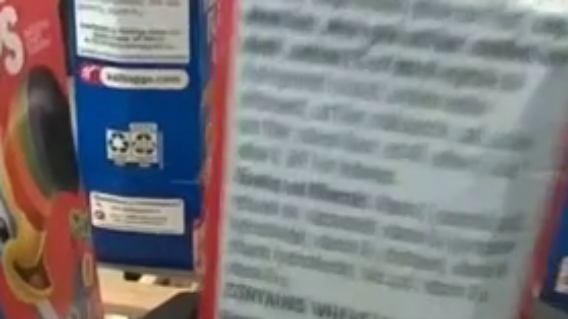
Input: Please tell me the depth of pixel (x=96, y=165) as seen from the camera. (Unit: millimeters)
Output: 203 millimeters
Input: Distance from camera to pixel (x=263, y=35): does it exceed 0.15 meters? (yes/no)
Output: No
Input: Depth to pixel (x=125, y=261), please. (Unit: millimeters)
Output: 216 millimeters
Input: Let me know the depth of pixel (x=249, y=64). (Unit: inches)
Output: 2.8 inches
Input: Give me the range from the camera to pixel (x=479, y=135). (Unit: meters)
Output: 0.067 meters
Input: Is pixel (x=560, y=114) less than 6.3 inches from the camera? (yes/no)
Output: Yes
